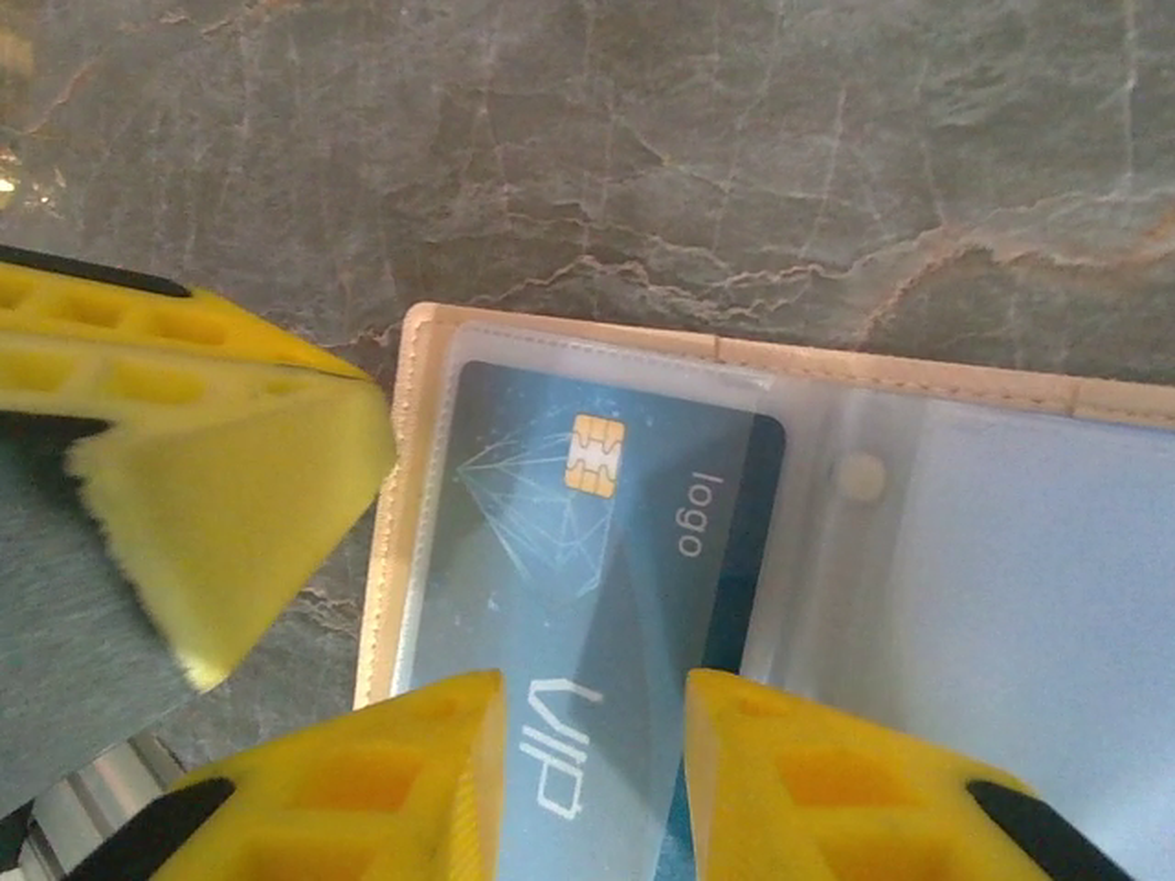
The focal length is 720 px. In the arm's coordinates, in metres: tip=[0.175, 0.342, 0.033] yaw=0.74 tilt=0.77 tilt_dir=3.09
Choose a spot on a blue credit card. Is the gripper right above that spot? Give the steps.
Blue credit card: pixel (601, 524)
Spot straight below the gripper: (639, 685)
Error right in the image ~ -0.006 m
Error up in the image ~ 0.023 m
Image right, in the arm's axes = (cos(yaw), sin(yaw)) = (cos(0.74), sin(0.74)) = (0.738, 0.674)
Image up, in the arm's axes = (-sin(yaw), cos(yaw)) = (-0.674, 0.738)
Move = error right * image right + error up * image up = -0.006 * (0.738, 0.674) + 0.023 * (-0.674, 0.738) = (-0.020, 0.013) m
Target = tip + move = (0.175, 0.342) + (-0.020, 0.013) = (0.155, 0.355) m
Length of the move = sqrt((-0.020)**2 + 0.013**2) = 0.024 m
Lined up (within 0.02 m)? 0.024 >= 0.02, so no
